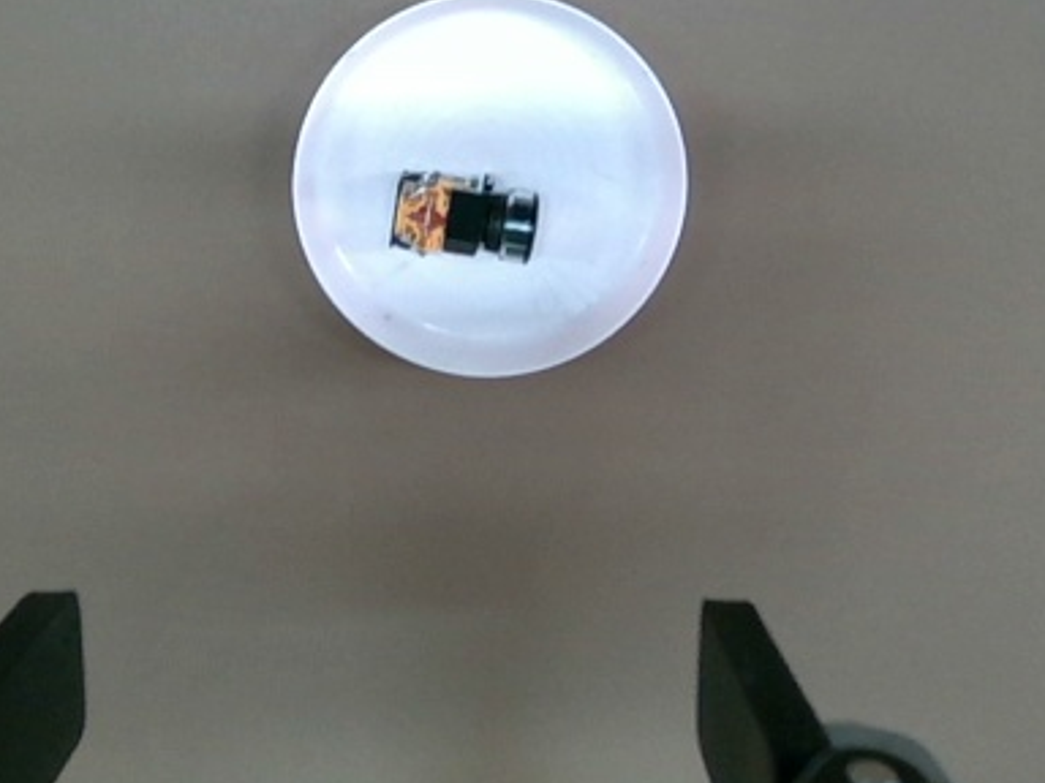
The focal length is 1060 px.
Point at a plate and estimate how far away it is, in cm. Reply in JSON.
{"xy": [507, 91], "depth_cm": 50.1}
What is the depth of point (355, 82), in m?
0.495
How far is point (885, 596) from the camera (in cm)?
57.2
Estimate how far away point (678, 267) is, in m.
0.527
